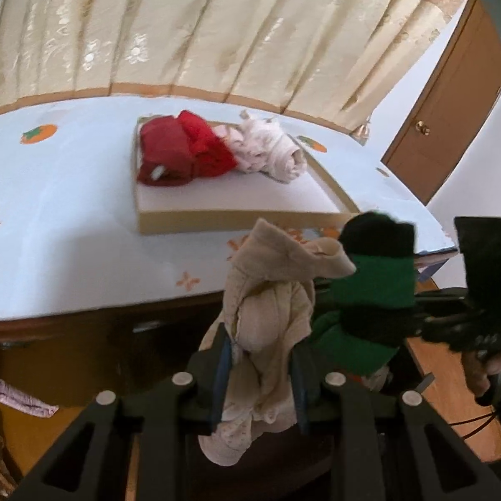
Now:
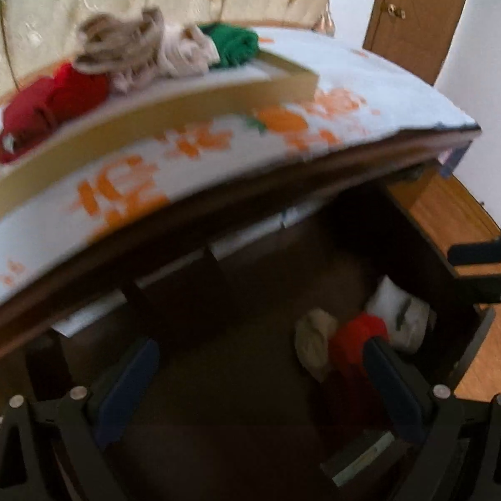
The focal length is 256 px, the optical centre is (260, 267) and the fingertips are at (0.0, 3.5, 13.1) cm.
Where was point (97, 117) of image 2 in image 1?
[228, 190]
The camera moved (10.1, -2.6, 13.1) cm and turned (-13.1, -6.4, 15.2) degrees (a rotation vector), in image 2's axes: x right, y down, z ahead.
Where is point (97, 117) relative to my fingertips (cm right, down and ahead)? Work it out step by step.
Same point in image 1: (228, 190)
Lens distortion: too large to triangulate
Estimated depth ≈ 17.1 cm
Right of the camera ≈ -15.1 cm
Down from the camera ≈ -13.9 cm
Offset = (right, down, depth) - fingertips = (-15.1, -13.9, 17.1) - (0.0, 3.5, 13.1) = (-15.1, -17.4, 4.0) cm
Between the fingers? no
